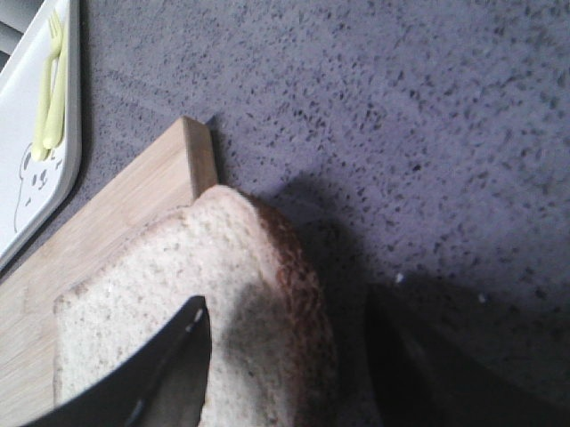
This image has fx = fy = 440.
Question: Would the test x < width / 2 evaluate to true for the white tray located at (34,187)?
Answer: yes

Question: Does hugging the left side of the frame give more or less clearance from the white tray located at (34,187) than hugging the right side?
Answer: less

